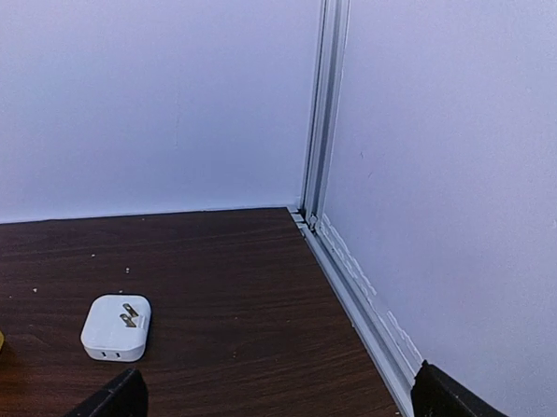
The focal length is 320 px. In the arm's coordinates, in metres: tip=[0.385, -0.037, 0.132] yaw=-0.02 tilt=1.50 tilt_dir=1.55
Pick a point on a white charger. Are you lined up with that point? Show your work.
White charger: pixel (116, 327)
Spot straight below the gripper: below the image
Gap right in the image ≈ -0.131 m
Gap up in the image ≈ 0.106 m
Image right, in the arm's axes = (cos(yaw), sin(yaw)) = (cos(-0.02), sin(-0.02)) = (1.000, -0.020)
Image up, in the arm's axes = (-sin(yaw), cos(yaw)) = (0.020, 1.000)
Move = gap right * image right + gap up * image up = -0.131 * (1.000, -0.020) + 0.106 * (0.020, 1.000) = (-0.129, 0.109) m
Goal = tip + move = (0.385, -0.037) + (-0.129, 0.109) = (0.256, 0.072) m
Distance to move = sqrt((-0.129)^2 + 0.109^2) = 0.169 m
Lined up (within 0.02 m)? 0.169 >= 0.02, so no
